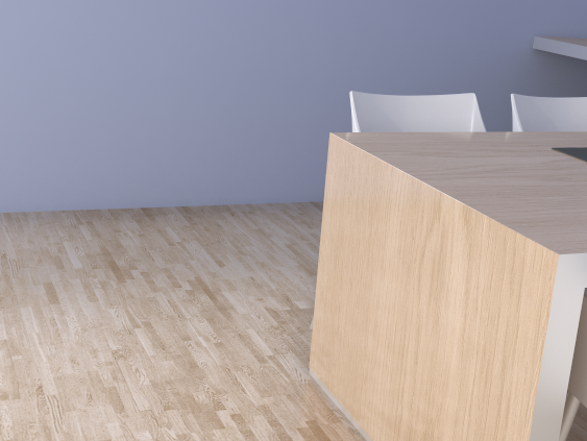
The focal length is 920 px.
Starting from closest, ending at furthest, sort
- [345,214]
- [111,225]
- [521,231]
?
1. [521,231]
2. [345,214]
3. [111,225]

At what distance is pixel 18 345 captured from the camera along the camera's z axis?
274 centimetres

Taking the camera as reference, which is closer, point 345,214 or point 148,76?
point 345,214

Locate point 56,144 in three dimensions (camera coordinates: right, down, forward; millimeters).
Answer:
(-1009, -325, 3946)

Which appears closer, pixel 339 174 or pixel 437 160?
pixel 437 160

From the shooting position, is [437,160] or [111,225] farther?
[111,225]

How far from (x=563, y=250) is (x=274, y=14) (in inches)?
107

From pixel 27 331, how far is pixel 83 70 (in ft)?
4.70

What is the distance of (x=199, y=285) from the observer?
3.32 m

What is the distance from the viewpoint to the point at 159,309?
3081 mm

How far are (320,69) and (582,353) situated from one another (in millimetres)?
2689

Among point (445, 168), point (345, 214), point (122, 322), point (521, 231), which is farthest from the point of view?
point (122, 322)

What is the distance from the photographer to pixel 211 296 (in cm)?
322

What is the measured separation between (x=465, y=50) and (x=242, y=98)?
1.17 m

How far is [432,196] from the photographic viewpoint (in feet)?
6.60

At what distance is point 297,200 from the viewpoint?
14.6ft

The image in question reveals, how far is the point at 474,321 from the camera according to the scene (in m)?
1.88

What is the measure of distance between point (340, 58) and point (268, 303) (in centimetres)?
156

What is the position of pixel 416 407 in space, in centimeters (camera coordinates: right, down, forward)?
(28, 43, 212)

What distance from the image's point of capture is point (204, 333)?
2.93 m

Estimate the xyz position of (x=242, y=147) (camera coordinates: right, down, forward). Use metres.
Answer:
(-0.24, -0.34, 4.26)

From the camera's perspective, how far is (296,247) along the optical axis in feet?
12.5

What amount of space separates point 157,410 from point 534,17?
10.2 feet
